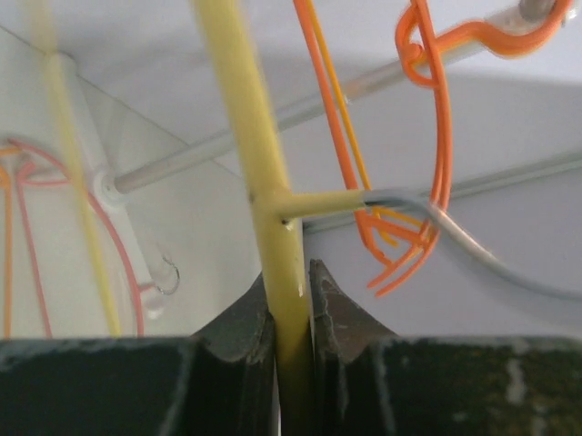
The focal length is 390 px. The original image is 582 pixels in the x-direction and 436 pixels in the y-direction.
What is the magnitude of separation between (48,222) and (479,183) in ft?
2.70

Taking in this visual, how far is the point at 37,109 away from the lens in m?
0.50

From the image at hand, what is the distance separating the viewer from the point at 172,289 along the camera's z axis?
1.993ft

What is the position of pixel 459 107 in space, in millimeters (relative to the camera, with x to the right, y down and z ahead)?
(287, -188, 653)

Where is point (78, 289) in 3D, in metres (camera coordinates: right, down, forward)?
(-0.262, 0.088, 0.487)

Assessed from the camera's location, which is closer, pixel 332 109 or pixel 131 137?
pixel 332 109

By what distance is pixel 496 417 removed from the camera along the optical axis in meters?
0.03

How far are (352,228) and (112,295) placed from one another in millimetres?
641

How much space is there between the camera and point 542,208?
0.81 meters

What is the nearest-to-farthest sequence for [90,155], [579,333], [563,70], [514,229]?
[90,155] → [563,70] → [579,333] → [514,229]

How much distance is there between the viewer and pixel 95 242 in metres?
0.52

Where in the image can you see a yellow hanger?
(264, 173)

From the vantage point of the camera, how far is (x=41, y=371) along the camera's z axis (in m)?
0.03

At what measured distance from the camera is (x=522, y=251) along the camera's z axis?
0.80 meters

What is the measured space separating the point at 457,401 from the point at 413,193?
95.0cm

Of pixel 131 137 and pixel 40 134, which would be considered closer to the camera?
pixel 40 134

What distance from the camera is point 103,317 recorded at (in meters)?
0.51

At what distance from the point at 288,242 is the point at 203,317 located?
597 millimetres
